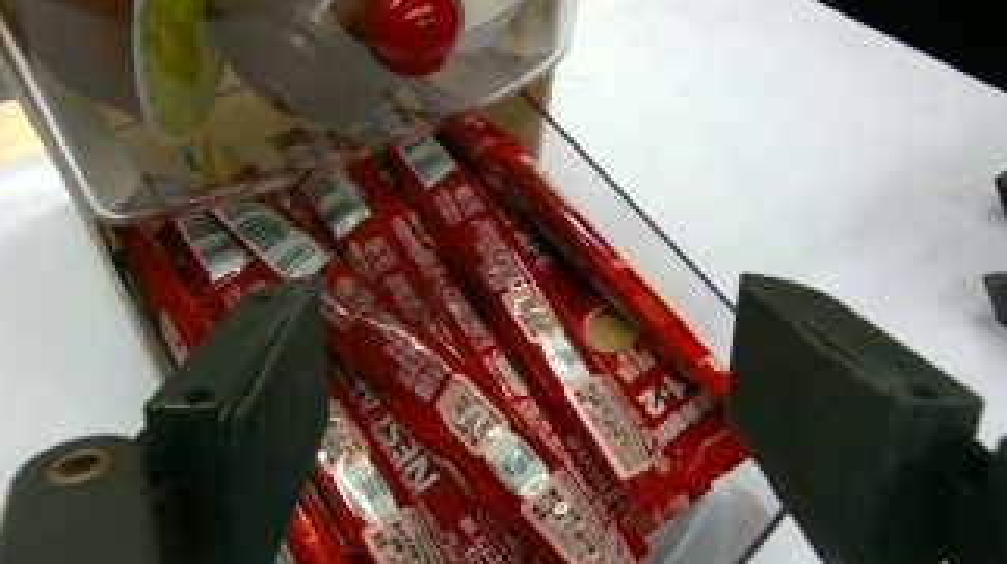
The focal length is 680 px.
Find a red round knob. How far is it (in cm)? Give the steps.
Pixel: (409, 17)
Edges: (370, 4), (453, 46)
Size in the image = sqrt((453 - 370)^2 + (46 - 4)^2) = 93 px
Real size ≈ 1.6 cm
Depth = focal length * real size / size in the image = 680 * 1.6 / 93 = 11.7 cm
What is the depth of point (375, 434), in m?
0.15
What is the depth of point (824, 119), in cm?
35.0
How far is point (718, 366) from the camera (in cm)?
16.1
